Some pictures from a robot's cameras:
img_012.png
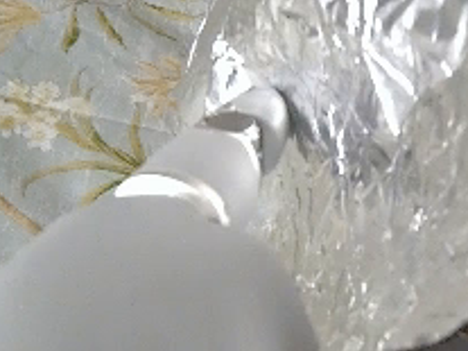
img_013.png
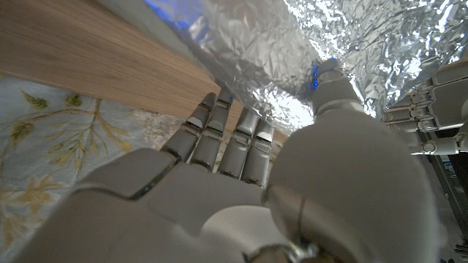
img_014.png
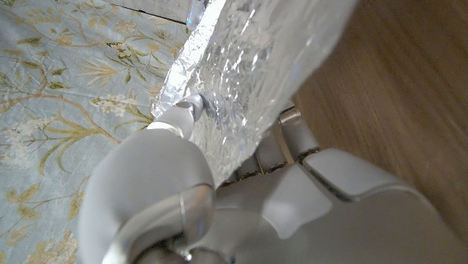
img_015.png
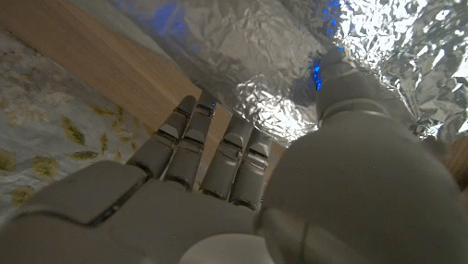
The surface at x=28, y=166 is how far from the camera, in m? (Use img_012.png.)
Roughly 0.512m from the viewpoint.
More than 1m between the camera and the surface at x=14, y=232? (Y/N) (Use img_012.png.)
N
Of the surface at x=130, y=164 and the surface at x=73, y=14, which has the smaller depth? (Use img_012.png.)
Going with the surface at x=130, y=164.
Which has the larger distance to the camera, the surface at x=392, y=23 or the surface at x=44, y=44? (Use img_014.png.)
Looks like the surface at x=44, y=44.
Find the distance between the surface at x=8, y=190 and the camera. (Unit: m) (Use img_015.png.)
Roughly 0.263m from the viewpoint.
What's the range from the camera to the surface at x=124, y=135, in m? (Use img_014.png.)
About 0.427m from the camera.
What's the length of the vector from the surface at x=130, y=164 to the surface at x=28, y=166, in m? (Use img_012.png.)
Around 0.082m.
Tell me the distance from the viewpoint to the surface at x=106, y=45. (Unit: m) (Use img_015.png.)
Looks like 0.255m.
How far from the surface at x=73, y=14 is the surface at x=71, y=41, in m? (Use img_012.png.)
They're about 0.039m apart.
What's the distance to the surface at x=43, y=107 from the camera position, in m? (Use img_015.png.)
0.310m, roughly.
